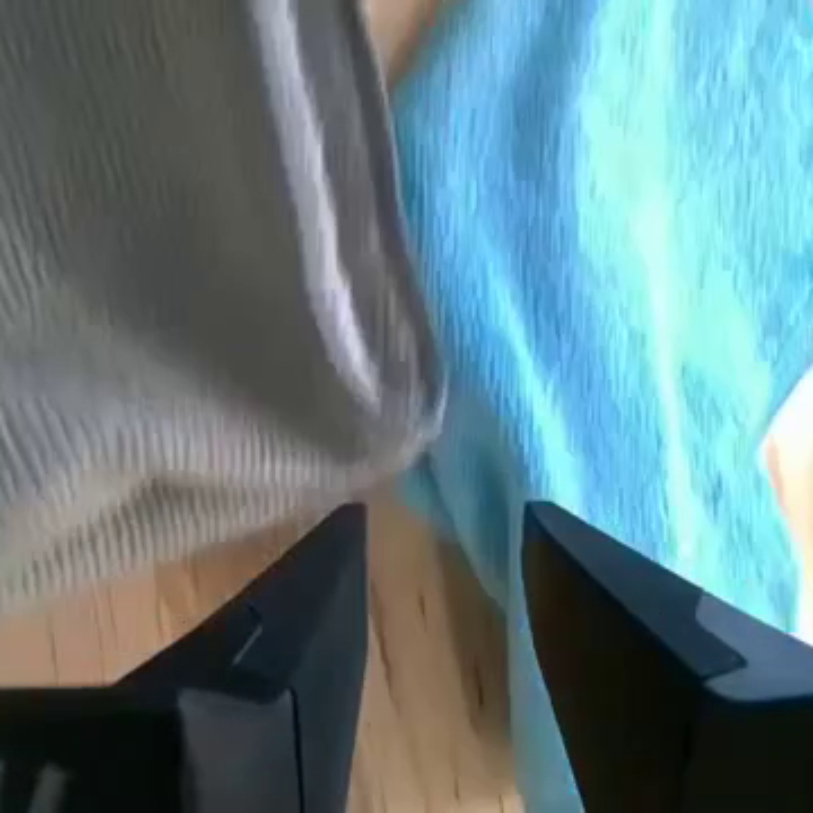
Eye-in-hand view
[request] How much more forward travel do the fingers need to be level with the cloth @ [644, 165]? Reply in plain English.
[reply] In the gripper's forward direction, the gap from the tips to the cloth @ [644, 165] measures 9.7cm.
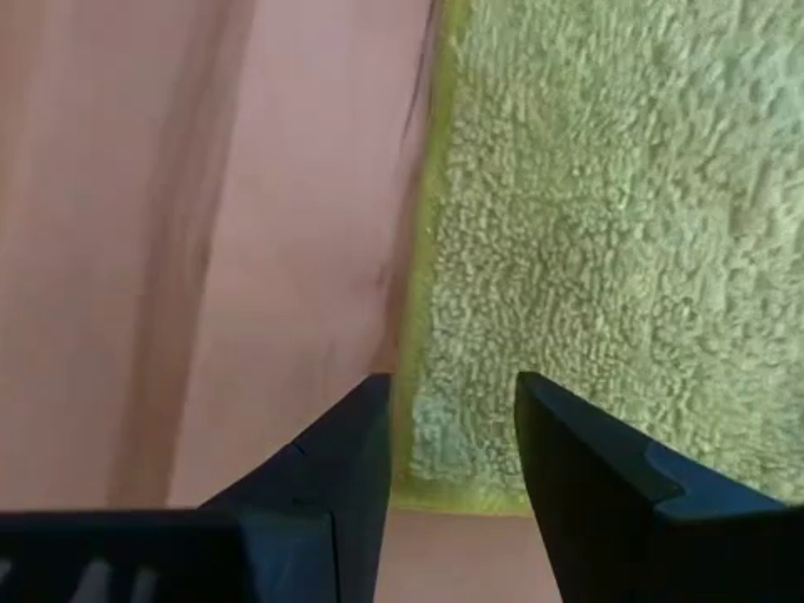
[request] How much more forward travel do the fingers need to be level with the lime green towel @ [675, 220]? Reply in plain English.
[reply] In the gripper's forward direction, the gap from the tips to the lime green towel @ [675, 220] measures 2.4cm.
